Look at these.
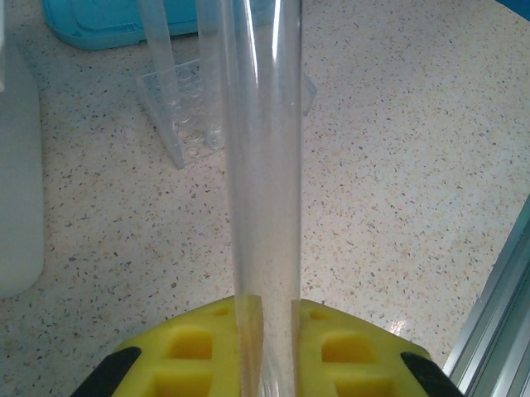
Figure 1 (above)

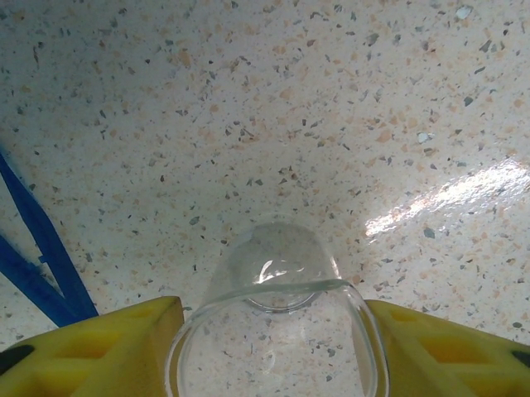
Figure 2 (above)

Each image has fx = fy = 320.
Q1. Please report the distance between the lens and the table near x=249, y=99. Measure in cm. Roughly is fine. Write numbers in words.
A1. Eleven centimetres

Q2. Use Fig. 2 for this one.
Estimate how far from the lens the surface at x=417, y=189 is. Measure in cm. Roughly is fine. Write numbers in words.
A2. Twelve centimetres

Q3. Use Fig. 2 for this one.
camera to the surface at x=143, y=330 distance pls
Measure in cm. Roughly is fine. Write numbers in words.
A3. Seven centimetres

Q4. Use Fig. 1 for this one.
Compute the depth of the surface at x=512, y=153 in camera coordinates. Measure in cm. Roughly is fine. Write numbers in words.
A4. Thirty-three centimetres

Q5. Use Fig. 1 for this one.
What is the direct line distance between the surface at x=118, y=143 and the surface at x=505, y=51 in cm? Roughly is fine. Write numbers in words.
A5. Forty-six centimetres

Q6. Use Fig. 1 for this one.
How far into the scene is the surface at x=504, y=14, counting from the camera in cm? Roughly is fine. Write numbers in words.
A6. Forty-two centimetres

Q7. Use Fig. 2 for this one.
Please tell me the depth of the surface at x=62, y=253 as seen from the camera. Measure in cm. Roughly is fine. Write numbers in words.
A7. Thirteen centimetres

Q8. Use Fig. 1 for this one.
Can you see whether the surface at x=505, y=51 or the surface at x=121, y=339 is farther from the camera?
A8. The surface at x=505, y=51

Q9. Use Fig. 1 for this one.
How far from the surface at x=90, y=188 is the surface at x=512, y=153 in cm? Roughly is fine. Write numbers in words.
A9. Forty centimetres

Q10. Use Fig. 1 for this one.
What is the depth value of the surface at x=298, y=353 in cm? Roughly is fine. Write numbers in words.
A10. Six centimetres

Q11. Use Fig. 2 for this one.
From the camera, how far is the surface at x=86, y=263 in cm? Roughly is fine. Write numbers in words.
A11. Thirteen centimetres

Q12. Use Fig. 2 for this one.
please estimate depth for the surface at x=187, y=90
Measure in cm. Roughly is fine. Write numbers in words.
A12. Eleven centimetres

